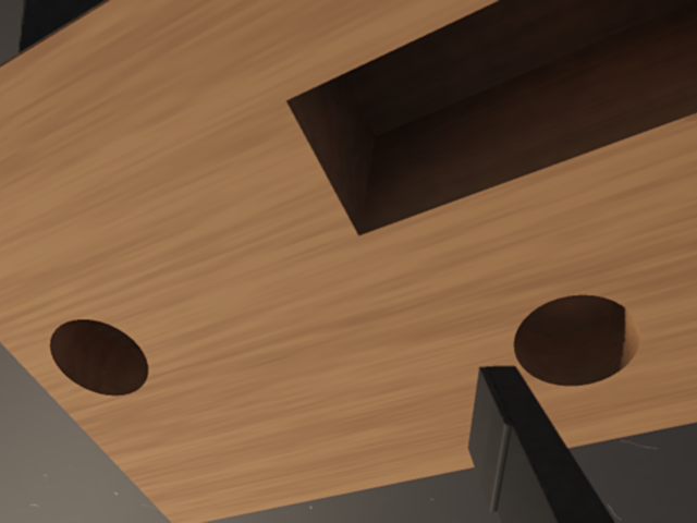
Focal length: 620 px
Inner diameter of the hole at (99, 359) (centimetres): 2.7
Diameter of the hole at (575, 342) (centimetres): 2.7
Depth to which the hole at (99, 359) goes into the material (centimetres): 1.9
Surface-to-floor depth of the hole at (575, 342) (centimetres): 1.8
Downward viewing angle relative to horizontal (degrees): 56
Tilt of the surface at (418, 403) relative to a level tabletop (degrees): 0
